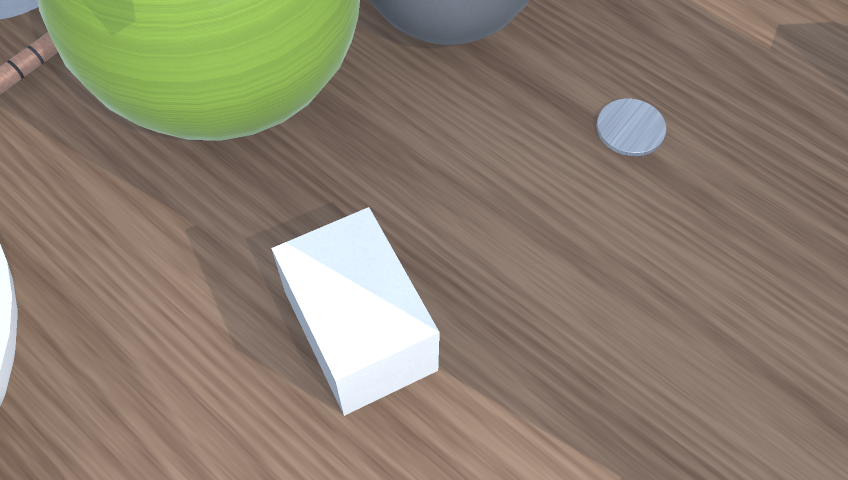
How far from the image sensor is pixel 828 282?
232mm

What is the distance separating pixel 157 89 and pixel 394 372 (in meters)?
0.089

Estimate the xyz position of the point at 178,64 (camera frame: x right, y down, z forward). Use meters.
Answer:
(-0.058, -0.041, 0.203)

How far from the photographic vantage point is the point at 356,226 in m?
0.213

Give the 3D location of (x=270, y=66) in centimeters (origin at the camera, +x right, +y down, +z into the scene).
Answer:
(-3.7, -4.2, 21.0)

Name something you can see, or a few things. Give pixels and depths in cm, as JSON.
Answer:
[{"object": "coin", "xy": [631, 127], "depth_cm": 25.6}]

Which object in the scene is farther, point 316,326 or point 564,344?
point 564,344

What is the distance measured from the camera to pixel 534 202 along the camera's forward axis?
0.245 metres

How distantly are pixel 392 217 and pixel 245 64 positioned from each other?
0.061 meters

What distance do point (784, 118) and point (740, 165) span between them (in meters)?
0.024

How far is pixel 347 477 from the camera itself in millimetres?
206

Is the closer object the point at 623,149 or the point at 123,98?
the point at 123,98

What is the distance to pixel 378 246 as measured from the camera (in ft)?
0.690

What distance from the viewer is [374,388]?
0.208 meters

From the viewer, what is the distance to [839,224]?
24.1cm

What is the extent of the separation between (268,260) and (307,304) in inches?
1.48

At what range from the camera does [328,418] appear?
0.699 feet

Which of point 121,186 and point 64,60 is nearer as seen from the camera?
point 64,60
